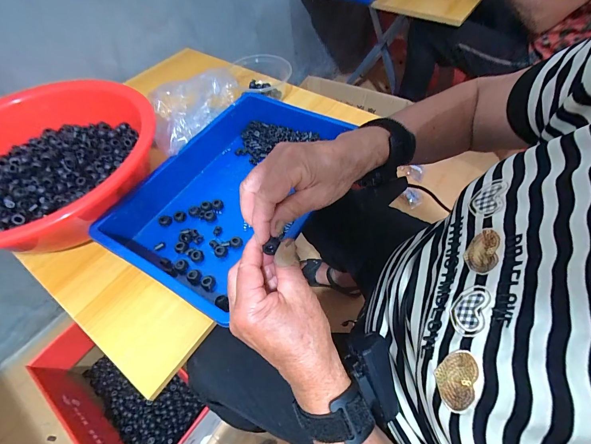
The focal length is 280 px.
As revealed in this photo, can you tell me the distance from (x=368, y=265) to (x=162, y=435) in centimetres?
61.6

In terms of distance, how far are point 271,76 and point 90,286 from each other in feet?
1.948

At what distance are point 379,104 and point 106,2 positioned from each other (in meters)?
0.924

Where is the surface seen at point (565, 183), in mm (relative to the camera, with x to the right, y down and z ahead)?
(169, -24, 176)

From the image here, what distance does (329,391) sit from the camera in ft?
0.700

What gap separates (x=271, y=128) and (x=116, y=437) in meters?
0.737

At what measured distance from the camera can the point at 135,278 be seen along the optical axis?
0.399 metres

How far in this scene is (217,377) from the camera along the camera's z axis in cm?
35.3

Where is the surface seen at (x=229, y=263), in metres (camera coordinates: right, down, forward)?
(-0.096, 0.060, 0.409)

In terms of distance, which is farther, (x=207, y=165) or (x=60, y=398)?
(x=60, y=398)

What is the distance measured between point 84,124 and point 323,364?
1.984 ft

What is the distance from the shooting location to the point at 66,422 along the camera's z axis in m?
0.570

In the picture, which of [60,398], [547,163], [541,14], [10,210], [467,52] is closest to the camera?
[547,163]

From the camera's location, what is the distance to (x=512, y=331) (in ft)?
0.531

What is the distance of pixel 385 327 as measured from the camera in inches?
11.67

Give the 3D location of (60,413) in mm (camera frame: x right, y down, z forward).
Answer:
(-484, 393, 579)

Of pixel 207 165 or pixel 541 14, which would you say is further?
pixel 541 14

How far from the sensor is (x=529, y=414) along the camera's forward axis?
0.137m

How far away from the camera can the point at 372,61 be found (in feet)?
4.485

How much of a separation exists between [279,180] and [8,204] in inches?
17.06

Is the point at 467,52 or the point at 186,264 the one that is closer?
the point at 186,264

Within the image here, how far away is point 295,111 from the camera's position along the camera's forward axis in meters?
0.517

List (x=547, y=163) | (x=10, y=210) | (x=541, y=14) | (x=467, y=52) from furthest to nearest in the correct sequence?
1. (x=467, y=52)
2. (x=541, y=14)
3. (x=10, y=210)
4. (x=547, y=163)
